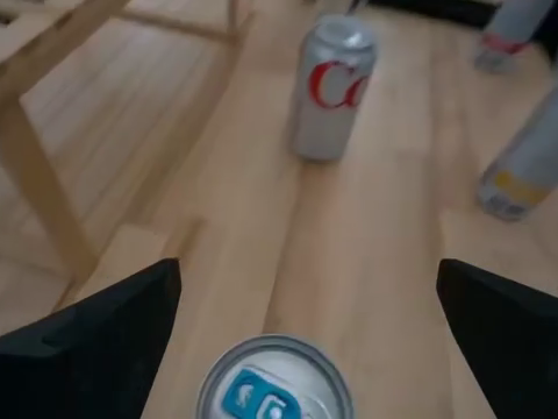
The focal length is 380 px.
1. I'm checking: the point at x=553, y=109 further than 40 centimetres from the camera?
No.
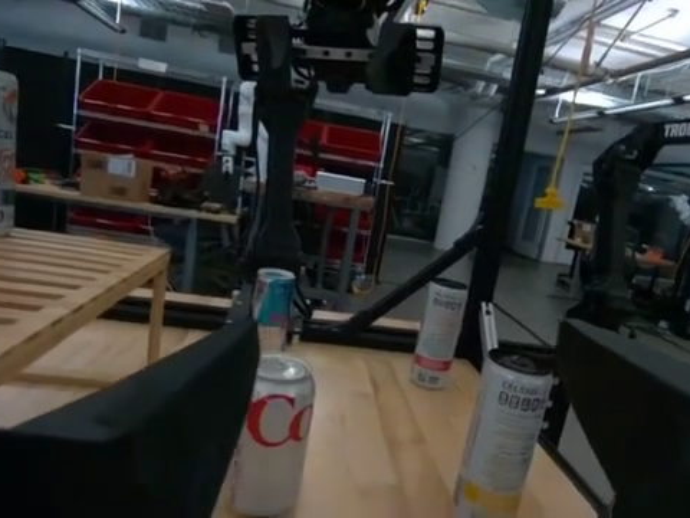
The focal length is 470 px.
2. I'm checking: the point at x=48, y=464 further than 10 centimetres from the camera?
No.
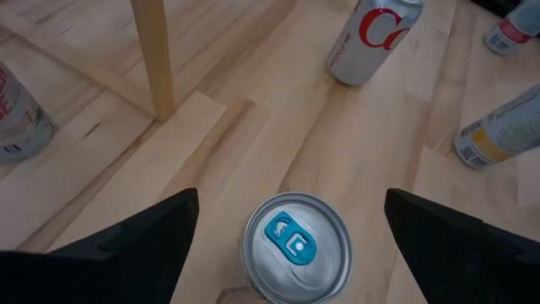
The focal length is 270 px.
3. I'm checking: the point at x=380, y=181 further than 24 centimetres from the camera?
Yes.
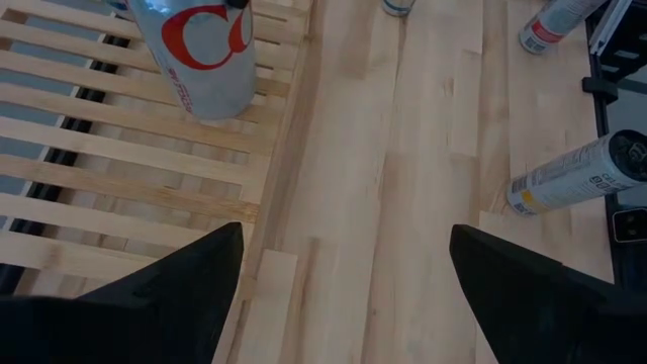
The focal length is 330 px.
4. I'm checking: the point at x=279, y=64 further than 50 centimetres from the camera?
No.
